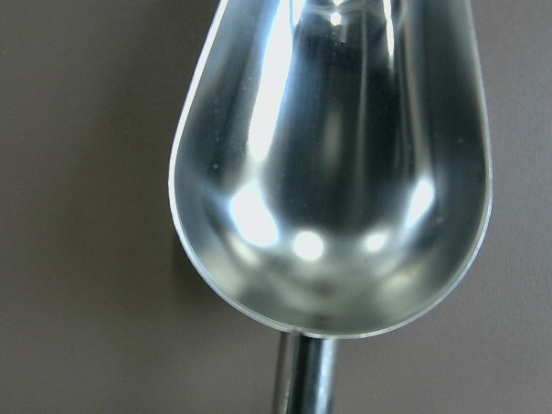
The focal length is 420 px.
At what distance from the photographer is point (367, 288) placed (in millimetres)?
153

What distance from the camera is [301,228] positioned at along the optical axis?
0.156 metres

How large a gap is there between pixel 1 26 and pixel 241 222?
0.426ft

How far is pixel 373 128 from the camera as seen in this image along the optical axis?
0.161 meters

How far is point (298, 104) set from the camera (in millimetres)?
159

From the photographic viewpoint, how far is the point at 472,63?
16.8 centimetres

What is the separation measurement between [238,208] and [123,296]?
67 mm

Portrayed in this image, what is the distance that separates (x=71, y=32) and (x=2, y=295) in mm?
114

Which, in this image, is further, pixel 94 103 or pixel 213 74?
pixel 94 103

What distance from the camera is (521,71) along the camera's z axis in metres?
0.169

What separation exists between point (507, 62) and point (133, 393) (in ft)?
0.674

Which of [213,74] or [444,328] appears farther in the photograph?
[444,328]

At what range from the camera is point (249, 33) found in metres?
0.152

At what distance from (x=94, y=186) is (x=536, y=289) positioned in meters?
0.187

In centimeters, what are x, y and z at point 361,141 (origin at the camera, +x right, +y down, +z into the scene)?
(3.2, -2.5, 16.1)

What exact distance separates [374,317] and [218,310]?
0.065m

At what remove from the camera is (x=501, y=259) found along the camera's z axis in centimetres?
17.3

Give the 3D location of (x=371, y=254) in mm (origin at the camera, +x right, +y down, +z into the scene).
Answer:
(35, 18, 156)

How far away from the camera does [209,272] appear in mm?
150

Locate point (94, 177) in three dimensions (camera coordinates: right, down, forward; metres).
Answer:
(-0.075, -0.012, 0.175)

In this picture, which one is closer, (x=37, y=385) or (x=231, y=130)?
(x=231, y=130)
